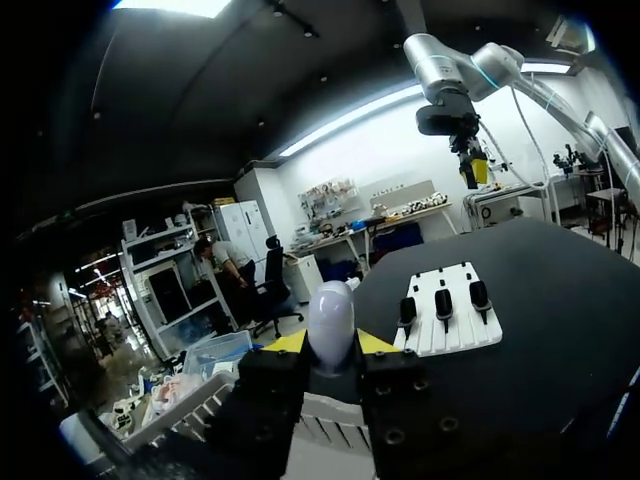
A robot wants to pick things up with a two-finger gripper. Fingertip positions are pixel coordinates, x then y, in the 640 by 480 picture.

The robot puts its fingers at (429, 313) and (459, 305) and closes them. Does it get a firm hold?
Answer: Yes

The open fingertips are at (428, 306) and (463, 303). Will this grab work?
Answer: Yes

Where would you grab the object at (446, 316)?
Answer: [[430, 318], [460, 312]]

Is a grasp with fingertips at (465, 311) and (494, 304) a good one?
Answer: Yes

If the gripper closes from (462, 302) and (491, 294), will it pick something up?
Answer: Yes

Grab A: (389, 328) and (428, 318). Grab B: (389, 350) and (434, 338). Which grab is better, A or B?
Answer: A

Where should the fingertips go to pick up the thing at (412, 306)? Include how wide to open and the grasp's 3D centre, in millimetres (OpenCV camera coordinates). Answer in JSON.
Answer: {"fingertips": [[395, 324], [424, 319]], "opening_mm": 46, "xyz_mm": [119, 112, 307]}

